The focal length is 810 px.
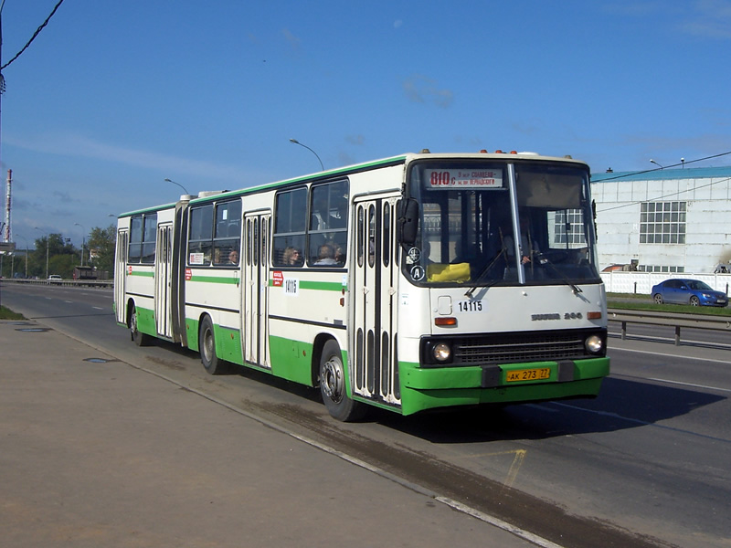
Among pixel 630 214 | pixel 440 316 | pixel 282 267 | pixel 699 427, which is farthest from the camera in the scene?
pixel 630 214

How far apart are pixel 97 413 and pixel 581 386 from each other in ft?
18.6

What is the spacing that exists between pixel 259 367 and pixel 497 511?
6.64 m

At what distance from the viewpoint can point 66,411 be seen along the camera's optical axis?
9828 mm

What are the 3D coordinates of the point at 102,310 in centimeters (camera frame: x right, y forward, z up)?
(-1152, 3553, -158)

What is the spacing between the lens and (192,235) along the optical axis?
15.7 metres

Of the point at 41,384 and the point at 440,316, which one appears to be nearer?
the point at 440,316

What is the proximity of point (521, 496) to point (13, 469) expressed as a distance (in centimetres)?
430

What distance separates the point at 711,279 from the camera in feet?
188

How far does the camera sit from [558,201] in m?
8.86

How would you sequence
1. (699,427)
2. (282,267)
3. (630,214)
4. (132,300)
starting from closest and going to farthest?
1. (699,427)
2. (282,267)
3. (132,300)
4. (630,214)

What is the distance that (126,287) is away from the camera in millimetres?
20188

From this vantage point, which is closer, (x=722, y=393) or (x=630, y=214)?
(x=722, y=393)

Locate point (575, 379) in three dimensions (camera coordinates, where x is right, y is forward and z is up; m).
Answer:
(2.22, 8.59, -1.12)

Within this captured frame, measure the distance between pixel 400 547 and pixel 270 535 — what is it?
0.88 metres

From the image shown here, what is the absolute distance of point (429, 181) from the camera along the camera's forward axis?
27.5 ft

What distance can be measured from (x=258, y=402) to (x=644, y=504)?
6.32m

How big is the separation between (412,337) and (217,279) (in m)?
6.68

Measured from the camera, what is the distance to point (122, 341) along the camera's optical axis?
20734 millimetres

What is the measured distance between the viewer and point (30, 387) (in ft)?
38.1

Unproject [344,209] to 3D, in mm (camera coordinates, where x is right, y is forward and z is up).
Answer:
(-248, 9766, 776)

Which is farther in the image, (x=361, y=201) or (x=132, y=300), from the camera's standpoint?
(x=132, y=300)

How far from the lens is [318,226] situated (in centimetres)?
1047
